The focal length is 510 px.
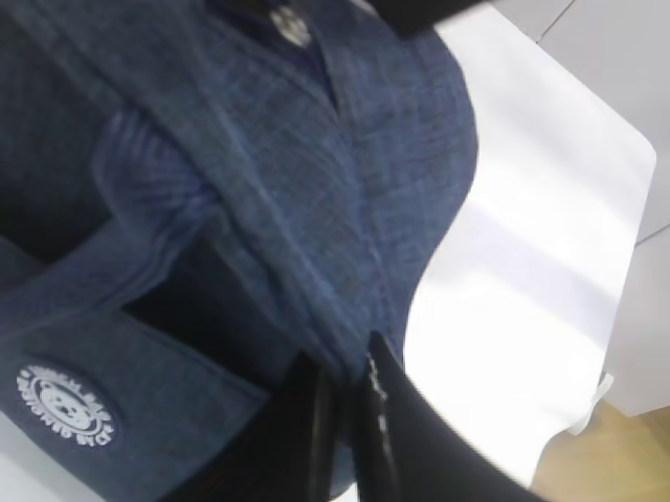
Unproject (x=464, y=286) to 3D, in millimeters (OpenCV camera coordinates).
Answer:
(83, 33, 331)

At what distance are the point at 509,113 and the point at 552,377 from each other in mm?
258

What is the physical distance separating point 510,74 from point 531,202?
0.171 m

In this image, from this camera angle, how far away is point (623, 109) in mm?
715

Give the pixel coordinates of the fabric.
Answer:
(315, 188)

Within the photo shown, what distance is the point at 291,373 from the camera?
98mm

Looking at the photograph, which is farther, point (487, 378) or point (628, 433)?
point (628, 433)

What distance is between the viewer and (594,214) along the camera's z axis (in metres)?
0.454

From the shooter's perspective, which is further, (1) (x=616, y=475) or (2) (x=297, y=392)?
(1) (x=616, y=475)

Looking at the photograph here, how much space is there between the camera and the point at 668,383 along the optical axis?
3.712ft

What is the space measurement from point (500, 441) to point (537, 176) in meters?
0.248

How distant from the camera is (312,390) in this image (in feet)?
0.292

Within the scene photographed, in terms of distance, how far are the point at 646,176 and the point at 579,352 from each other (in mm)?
279

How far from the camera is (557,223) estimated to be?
0.422 m

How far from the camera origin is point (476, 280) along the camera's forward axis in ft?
1.115

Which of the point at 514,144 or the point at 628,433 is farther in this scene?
the point at 628,433

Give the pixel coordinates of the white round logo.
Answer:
[66,402]

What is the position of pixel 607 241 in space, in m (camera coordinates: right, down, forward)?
(0.231, 0.006, 0.440)

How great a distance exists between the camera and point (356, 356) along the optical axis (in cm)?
9.9
